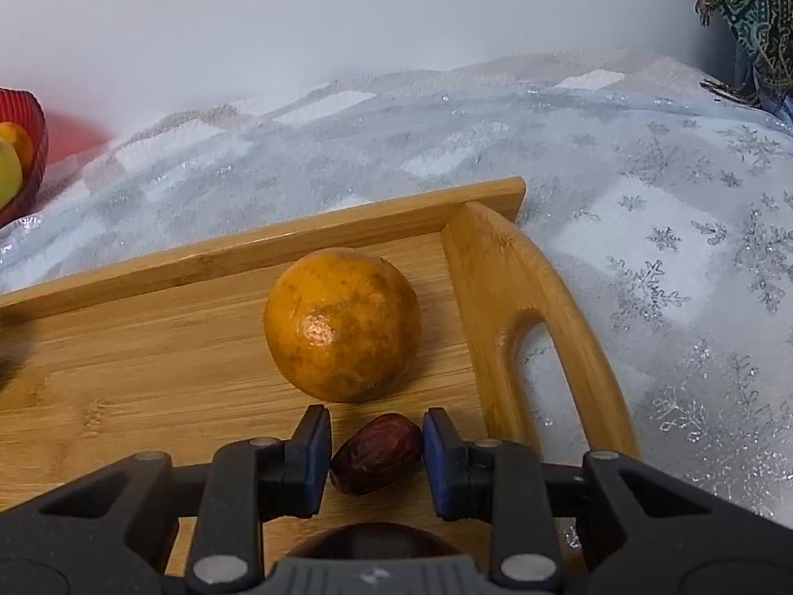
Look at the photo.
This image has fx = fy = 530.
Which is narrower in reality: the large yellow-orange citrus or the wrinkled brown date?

The wrinkled brown date

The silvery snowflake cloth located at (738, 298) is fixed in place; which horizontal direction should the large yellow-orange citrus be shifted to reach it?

Right

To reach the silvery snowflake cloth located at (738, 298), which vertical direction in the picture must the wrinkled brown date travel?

Up

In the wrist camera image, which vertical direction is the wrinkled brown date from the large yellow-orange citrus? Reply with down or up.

Down

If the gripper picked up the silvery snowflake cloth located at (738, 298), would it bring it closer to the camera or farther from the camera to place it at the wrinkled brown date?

Closer

